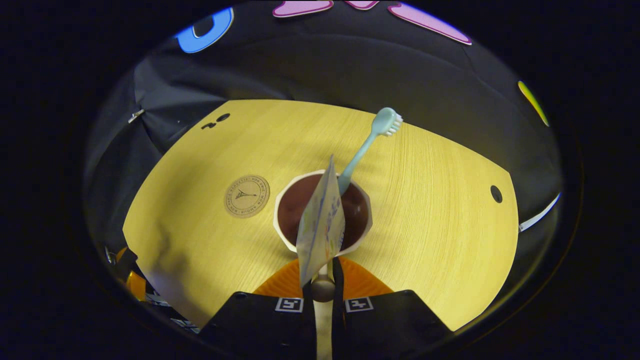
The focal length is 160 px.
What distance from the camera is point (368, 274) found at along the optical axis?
9.8 cm

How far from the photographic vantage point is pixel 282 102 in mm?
432

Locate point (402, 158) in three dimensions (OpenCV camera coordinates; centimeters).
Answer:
(15.6, -5.6, 27.6)

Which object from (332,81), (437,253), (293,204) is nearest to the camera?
(293,204)

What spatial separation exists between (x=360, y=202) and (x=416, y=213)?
5.95 inches

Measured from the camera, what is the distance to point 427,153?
0.281 metres

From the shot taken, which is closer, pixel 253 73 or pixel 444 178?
pixel 444 178

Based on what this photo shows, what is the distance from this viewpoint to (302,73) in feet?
0.987

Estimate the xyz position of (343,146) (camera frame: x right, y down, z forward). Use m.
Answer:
(0.044, -0.084, 0.303)

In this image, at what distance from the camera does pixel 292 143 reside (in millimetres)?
319

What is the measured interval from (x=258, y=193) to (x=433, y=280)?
0.319 m

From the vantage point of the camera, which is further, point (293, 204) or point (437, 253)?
point (437, 253)

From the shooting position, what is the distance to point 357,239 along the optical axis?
10.9cm

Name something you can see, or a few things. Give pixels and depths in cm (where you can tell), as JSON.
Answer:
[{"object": "cup", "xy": [285, 235], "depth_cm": 10.7}, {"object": "toothbrush", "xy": [365, 147]}, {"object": "coaster", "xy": [246, 196], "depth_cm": 25.3}]

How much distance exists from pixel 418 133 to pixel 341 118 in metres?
0.193

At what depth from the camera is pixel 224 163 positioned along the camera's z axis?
0.305 metres

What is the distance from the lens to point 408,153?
0.928 feet

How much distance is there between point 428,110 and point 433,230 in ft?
0.930
